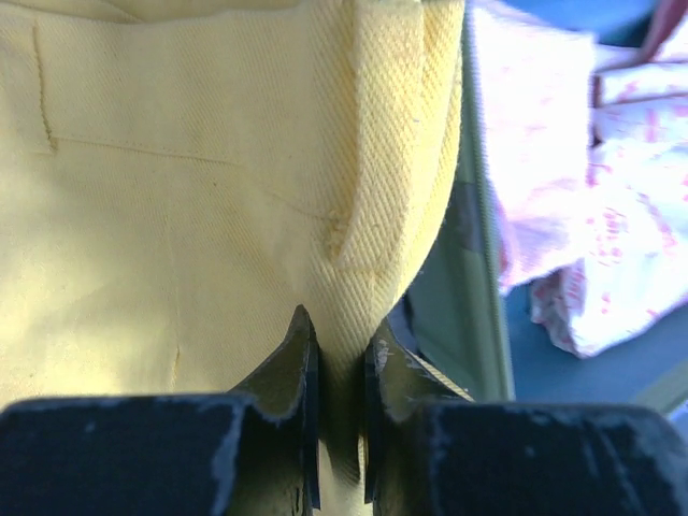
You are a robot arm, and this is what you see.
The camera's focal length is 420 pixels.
Q: Length of the straight line joining pixel 341,66 and pixel 549,186, in millimeters?
A: 218 mm
Q: Estimate depth: pixel 348,143. (in millimeters)
A: 97 mm
Q: What's the camera's distance to pixel 583,269, in millimeters?
A: 299 mm
Q: How far is pixel 607,178 from me, looking through this camera, in millimeters?
A: 284 mm
Q: Which is farther out, pixel 564,252 or pixel 341,66?
A: pixel 564,252
Q: What's the range from the camera to pixel 479,472, in millimeters?
A: 30 mm
Q: does the camera sit more than 120 mm from pixel 549,186
A: yes
